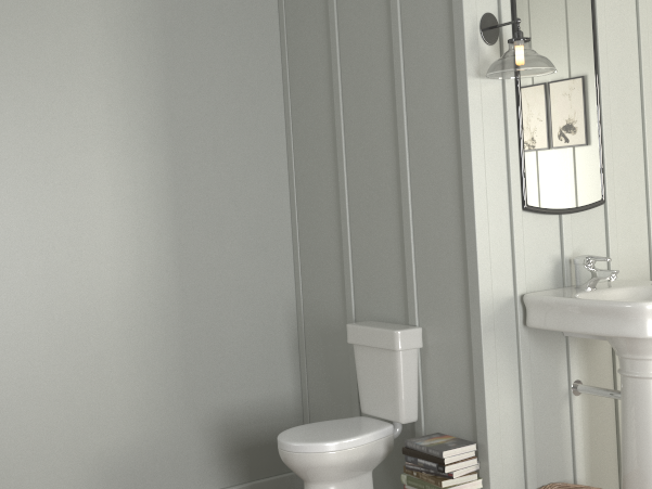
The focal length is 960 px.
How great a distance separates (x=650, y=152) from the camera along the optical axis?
368 cm

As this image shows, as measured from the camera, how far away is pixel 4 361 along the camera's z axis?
3.51 metres

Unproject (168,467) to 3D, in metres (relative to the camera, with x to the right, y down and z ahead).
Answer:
(-0.63, 0.89, 3.87)

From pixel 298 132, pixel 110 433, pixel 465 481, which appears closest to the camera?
pixel 465 481

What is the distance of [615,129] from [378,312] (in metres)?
1.13

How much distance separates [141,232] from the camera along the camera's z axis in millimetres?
3793

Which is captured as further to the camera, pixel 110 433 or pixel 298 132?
pixel 298 132

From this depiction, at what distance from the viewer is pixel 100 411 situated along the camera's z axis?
371 cm

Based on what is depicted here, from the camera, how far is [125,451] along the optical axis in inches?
148

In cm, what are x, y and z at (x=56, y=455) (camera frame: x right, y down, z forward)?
(-101, 79, 362)

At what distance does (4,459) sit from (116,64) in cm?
154

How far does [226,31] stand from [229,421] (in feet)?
5.34

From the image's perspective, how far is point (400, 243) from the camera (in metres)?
3.55

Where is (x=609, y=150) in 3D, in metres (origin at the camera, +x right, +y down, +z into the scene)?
(1.05, -0.35, 3.55)

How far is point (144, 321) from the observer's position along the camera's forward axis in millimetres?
3804

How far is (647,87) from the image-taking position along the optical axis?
144 inches

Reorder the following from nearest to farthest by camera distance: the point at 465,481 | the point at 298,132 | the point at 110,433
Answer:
the point at 465,481
the point at 110,433
the point at 298,132

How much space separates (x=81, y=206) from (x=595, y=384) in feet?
6.66

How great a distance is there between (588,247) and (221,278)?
1481mm

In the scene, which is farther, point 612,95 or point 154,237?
point 154,237

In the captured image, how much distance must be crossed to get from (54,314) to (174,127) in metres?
0.88

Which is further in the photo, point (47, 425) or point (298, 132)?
point (298, 132)

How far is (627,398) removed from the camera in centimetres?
317
